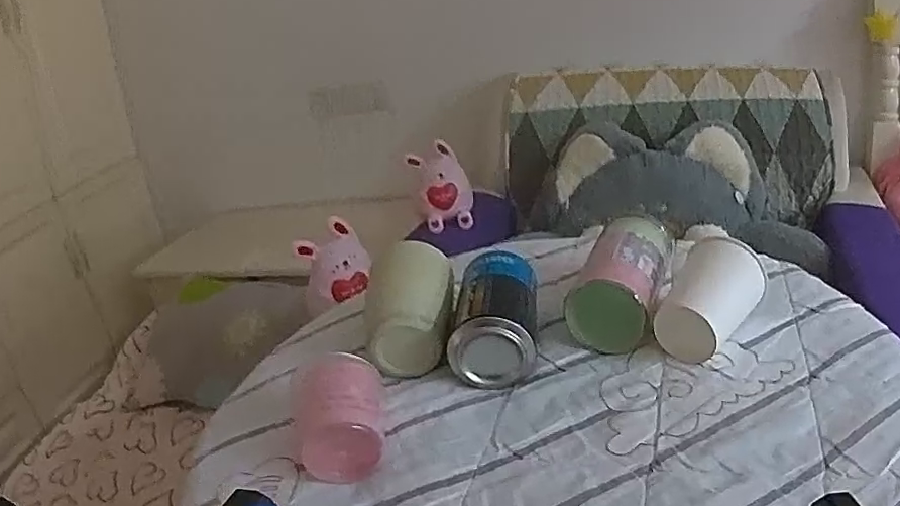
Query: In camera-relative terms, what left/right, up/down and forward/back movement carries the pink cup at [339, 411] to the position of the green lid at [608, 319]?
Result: 18.1 centimeters to the right, 5.9 centimeters up and 9.8 centimeters forward
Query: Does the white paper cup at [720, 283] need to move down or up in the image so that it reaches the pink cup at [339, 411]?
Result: Down
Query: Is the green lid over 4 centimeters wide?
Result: Yes
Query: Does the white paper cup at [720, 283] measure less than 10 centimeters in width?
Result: Yes
